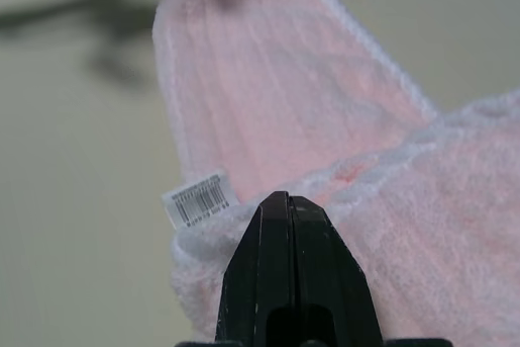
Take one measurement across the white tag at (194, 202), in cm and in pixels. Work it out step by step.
Physical span ≈ 2.5 cm
Endpoints: (168, 215), (231, 185)
Apparent span = √((231 - 168)² + (215 - 185)²) = 70 px
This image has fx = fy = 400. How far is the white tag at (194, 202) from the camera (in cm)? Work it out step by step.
Distance = focal length · physical span / apparent span = 400 · 2.5 / 70 = 14.3 cm
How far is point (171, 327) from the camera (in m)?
0.126
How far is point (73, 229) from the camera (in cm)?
15.9
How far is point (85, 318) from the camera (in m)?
0.131
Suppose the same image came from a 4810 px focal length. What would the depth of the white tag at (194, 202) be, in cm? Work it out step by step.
Distance = focal length · physical span / apparent span = 4810 · 2.5 / 70 = 171.8 cm
